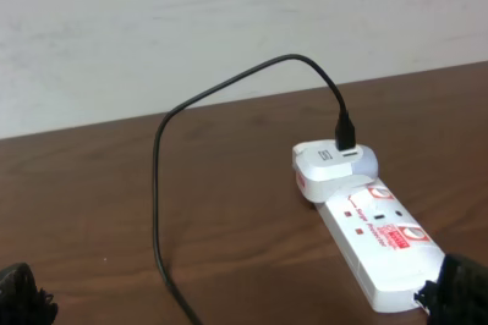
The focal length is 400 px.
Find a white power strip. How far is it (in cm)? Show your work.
Position in the image: (393, 253)
Edge pixels: (349, 266), (419, 226)
Apparent size = sqrt((419 - 349)^2 + (266 - 226)^2) = 81 px
True size: about 6.3 cm
Distance from the camera = focal length * true size / apparent size = 400 * 6.3 / 81 = 31.1 cm
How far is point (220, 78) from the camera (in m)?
0.603
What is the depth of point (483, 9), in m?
0.599
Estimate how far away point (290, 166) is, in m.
0.446
